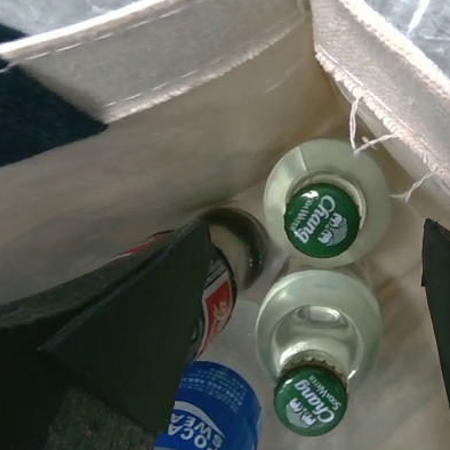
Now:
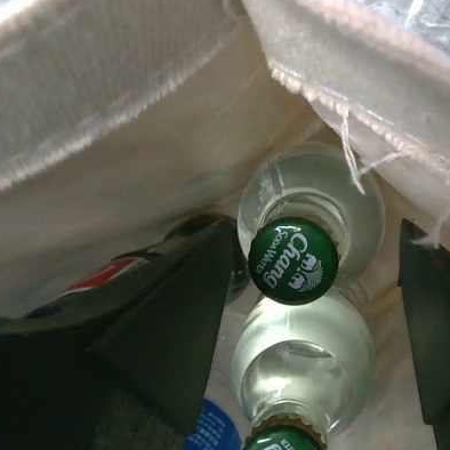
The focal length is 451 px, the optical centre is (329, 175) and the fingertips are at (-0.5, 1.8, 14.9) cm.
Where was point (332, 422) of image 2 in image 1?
[351, 370]
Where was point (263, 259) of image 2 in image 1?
[297, 218]
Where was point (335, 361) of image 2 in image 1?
[350, 322]
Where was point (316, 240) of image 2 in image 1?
[342, 201]
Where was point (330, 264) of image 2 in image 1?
[353, 222]
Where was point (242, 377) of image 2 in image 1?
[267, 337]
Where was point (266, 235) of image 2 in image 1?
[300, 198]
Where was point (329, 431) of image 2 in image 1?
[349, 378]
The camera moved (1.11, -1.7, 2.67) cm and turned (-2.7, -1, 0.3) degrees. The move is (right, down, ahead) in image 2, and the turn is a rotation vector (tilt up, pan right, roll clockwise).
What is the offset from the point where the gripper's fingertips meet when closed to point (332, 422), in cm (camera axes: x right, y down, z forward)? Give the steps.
Match in image 1: (351, 370)
Lens distortion: small
With the camera's turn undone = (351, 370) rotated by (2.7, 1, -0.3) degrees = (359, 345)
Shift in y = 345 - 422 = -77 px
Pixels from centre = 345 - 175 = 170 px
Depth = (focal length * move down - pixels from centre * move ahead) / shift = (451 * (-1.7) - 170 * 2.67) / (-77) = (-766.7 - 453.9) / (-77) = -1220.6 / (-77) = 15.9 cm
Right of the camera = (x - centre x) * depth / focal length = (332 - 329) * 15.9 / 451 = 0.1 cm
Down from the camera = (y - centre y) * depth / focal length = (422 - 175) * 15.9 / 451 = 8.7 cm
From the fingertips = (right, down, depth) - fingertips = (0.1, 8.7, 15.9) - (-0.5, 1.8, 14.9) = (0.6, 6.9, 1.0) cm
Between the fingers? no
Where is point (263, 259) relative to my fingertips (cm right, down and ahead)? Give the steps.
Match in image 1: (297, 218)
Lens distortion: small
With the camera's turn undone = (297, 218) rotated by (2.7, 1, -0.3) degrees = (305, 197)
Shift in y = 197 - 259 = -62 px
Pixels from centre = 197 - 175 = 22 px
Depth = (focal length * move down - pixels from centre * move ahead) / shift = (451 * (-1.7) - 22 * 2.67) / (-62) = (-766.7 - 58.74) / (-62) = -825.44 / (-62) = 13.3 cm
Right of the camera = (x - centre x) * depth / focal length = (263 - 329) * 13.3 / 451 = -1.9 cm
Down from the camera = (y - centre y) * depth / focal length = (259 - 175) * 13.3 / 451 = 2.5 cm
From the fingertips = (right, down, depth) - fingertips = (-1.9, 2.5, 13.3) - (-0.5, 1.8, 14.9) = (-1.4, 0.7, -1.6) cm
Between the fingers? yes
